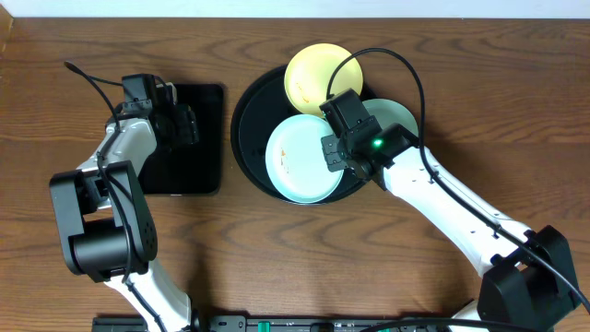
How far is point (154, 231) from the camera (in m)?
0.545
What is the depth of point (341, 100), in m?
0.608
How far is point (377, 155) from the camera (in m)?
0.556
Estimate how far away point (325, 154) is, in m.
0.740
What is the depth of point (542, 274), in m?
0.466
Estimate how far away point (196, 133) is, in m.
0.879
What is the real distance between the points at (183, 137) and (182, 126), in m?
0.023
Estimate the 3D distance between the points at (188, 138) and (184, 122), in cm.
3.4
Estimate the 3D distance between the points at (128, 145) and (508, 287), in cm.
49.0
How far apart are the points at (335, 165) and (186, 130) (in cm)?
32.2
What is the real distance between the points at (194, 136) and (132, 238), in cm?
42.0
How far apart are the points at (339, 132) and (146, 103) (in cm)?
34.8
